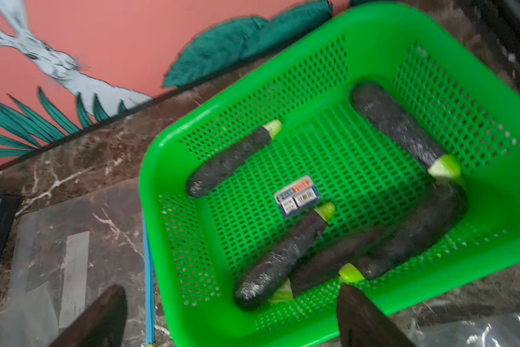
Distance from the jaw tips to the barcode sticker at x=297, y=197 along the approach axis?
Approx. 223 millimetres.
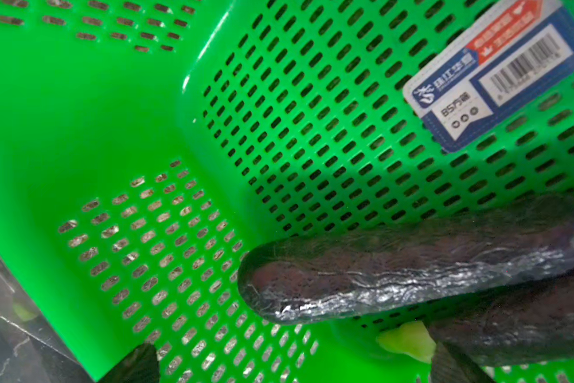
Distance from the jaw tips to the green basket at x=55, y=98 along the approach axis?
Approx. 60 millimetres.
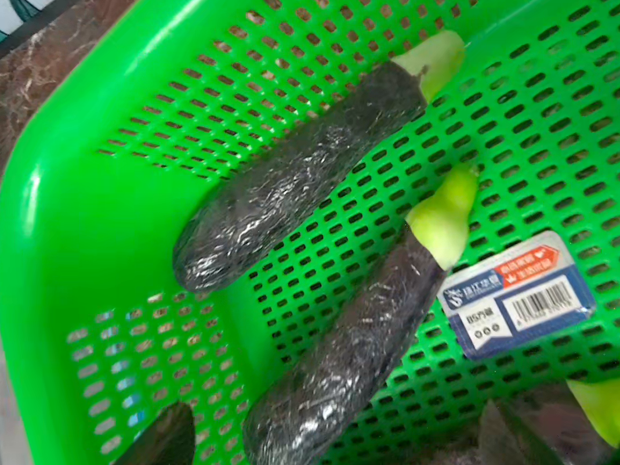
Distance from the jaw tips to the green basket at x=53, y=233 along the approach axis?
Approx. 67 millimetres.
